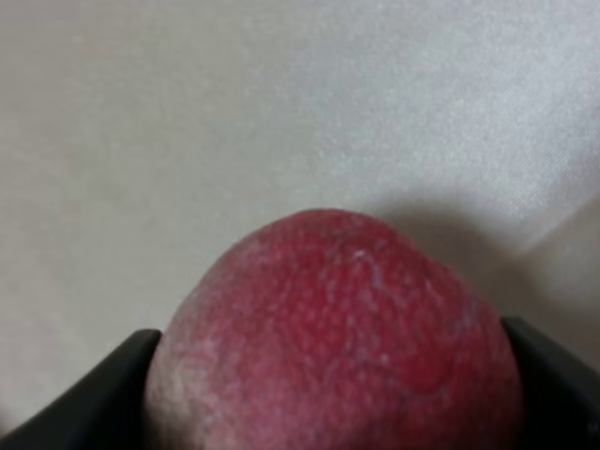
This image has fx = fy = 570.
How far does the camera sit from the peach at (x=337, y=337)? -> 8.0 centimeters
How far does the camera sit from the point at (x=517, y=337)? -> 10.0 centimeters
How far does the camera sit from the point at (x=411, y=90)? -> 15.5 centimeters
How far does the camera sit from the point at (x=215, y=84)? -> 16.4 centimeters
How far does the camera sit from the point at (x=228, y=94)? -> 16.3 centimeters
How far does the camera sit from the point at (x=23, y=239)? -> 16.8 centimeters
